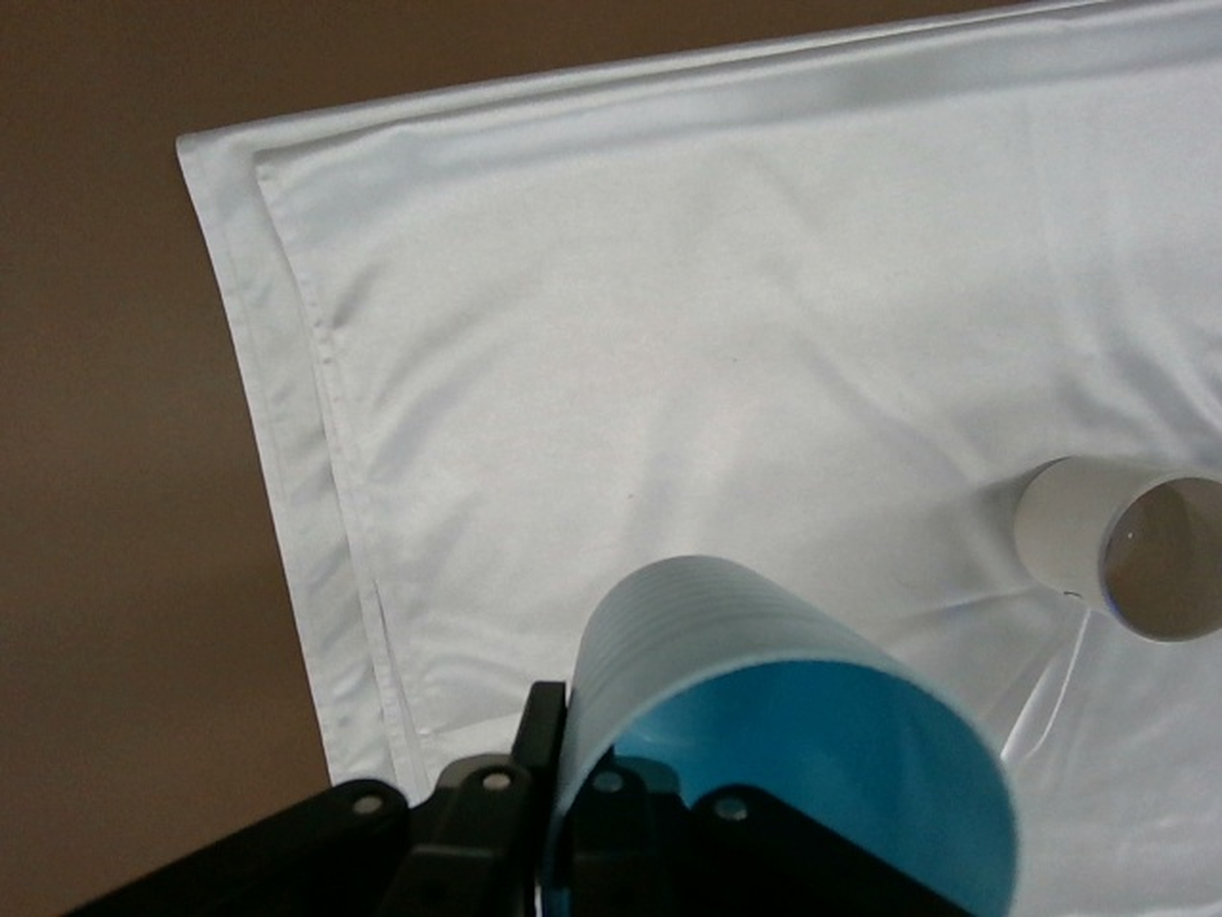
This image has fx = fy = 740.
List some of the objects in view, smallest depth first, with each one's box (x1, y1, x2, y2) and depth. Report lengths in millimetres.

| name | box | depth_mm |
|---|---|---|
| white mug | [1014, 457, 1222, 642] | 390 |
| white satin cloth | [179, 0, 1222, 917] | 440 |

